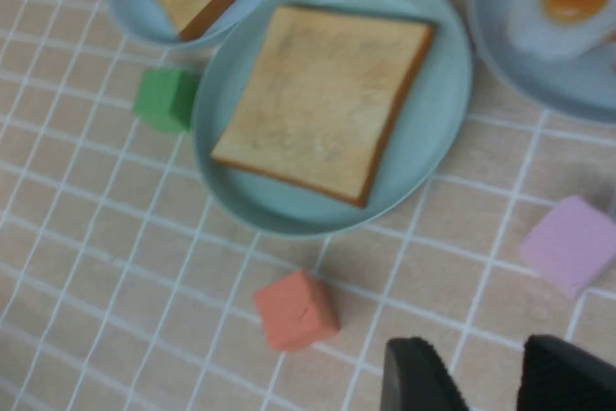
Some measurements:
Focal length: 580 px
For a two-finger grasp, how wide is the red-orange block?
1.8 in
